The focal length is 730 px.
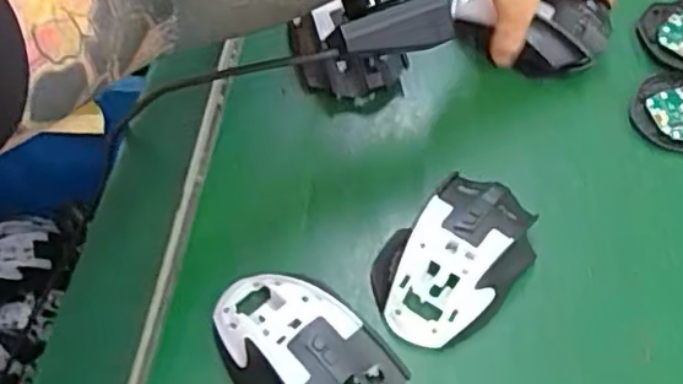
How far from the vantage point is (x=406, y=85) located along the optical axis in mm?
522

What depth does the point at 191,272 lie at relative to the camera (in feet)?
1.525

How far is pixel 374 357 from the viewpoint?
1.260ft

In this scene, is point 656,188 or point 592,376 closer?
point 592,376

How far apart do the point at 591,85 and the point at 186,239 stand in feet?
1.026

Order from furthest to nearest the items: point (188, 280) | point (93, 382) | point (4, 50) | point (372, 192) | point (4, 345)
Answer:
1. point (4, 345)
2. point (372, 192)
3. point (188, 280)
4. point (93, 382)
5. point (4, 50)

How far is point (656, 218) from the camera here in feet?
1.545

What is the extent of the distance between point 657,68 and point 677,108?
1.78 inches

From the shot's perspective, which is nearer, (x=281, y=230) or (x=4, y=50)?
(x=4, y=50)

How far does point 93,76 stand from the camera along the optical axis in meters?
0.293

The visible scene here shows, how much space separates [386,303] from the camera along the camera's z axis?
0.417 metres

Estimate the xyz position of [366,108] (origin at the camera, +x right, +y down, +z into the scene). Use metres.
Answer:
(0.017, -0.059, 0.517)

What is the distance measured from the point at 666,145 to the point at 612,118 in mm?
41

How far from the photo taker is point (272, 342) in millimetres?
380

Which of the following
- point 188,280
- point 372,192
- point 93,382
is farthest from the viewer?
point 372,192

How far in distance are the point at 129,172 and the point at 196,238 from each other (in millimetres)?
60

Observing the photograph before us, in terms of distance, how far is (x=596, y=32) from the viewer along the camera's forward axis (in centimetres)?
52.7

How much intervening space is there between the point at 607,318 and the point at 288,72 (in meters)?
0.265

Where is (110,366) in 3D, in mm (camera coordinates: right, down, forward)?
(-125, 94, 392)

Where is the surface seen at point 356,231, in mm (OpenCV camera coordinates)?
(10, 27, 495)

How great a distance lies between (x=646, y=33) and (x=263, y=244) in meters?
0.336

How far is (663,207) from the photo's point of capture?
0.475 metres
